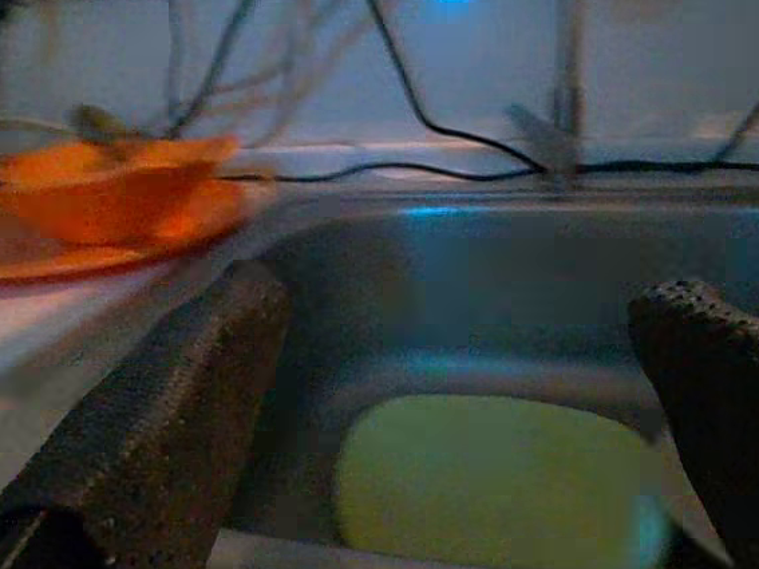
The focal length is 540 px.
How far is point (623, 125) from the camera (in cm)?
51.7
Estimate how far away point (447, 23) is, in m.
0.482
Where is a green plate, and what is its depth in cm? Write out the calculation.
Location: (485, 479)
Opposite edges: (337, 464), (639, 498)
Size in the image = √((639 - 337)² + (498 - 464)²) = 304 px
True size ≈ 20.9 cm
Depth = focal length · true size / size in the image = 540 · 20.9 / 304 = 37.1 cm
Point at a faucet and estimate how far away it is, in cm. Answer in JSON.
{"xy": [569, 59], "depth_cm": 46.2}
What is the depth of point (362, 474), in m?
0.379
